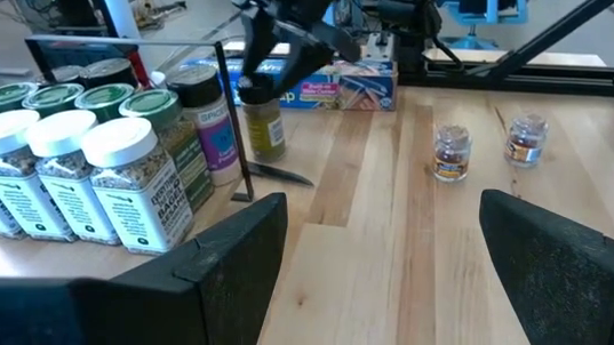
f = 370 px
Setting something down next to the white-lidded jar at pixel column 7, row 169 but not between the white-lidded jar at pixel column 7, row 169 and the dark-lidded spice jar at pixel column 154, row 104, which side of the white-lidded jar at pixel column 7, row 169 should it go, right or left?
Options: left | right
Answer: left
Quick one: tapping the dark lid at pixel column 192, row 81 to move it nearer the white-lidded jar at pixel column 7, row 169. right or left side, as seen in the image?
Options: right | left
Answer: right
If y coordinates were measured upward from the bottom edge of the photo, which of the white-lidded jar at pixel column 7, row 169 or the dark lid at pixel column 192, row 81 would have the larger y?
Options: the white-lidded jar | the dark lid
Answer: the dark lid
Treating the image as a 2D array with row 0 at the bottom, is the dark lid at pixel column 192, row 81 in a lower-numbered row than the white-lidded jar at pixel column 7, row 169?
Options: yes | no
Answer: no
